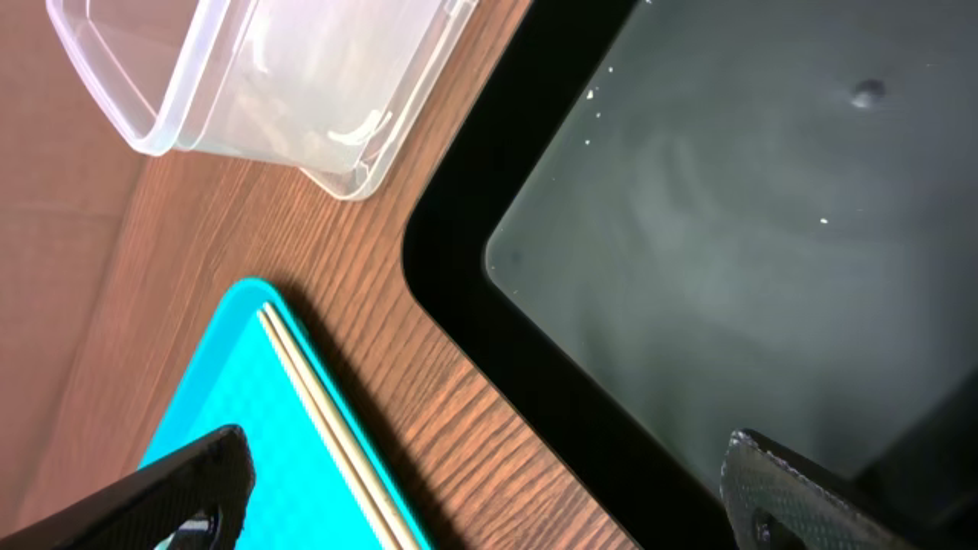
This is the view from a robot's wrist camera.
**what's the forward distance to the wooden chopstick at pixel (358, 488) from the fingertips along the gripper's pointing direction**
10.6 cm

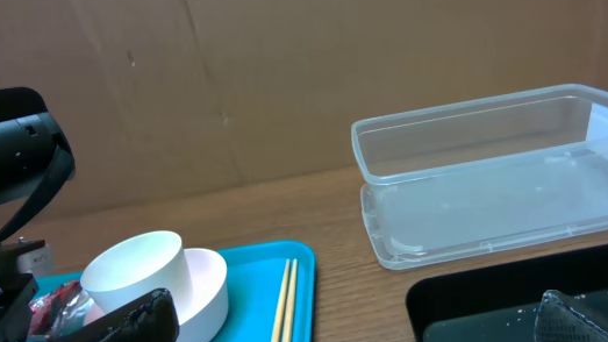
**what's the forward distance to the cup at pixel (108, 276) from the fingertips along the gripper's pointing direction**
17.5 cm

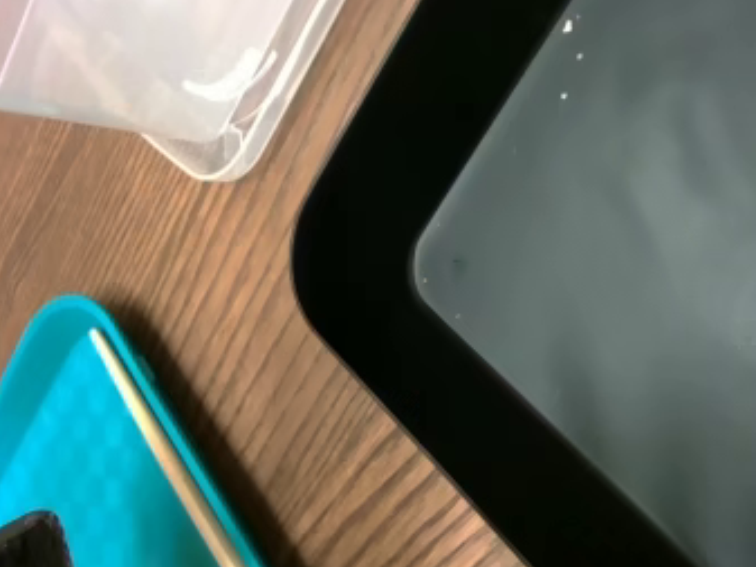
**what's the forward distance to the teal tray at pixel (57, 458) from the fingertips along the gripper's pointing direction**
19.0 cm

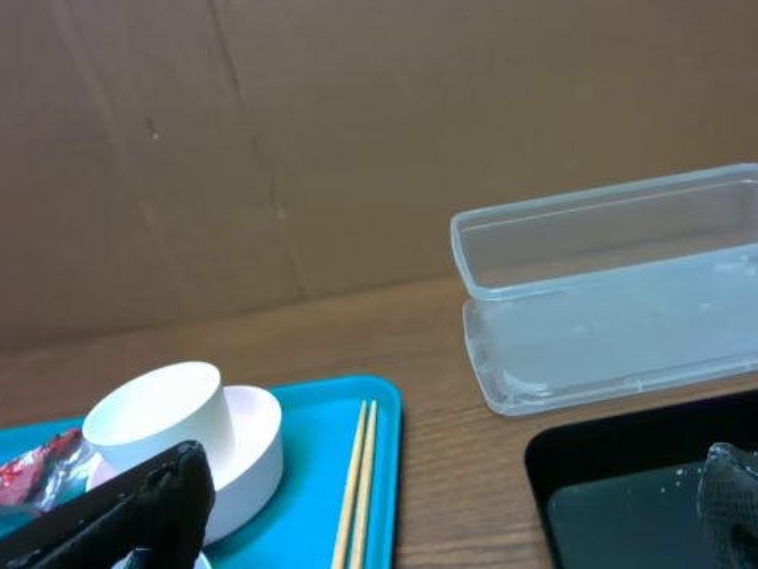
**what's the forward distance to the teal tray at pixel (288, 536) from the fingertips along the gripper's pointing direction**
15.0 cm

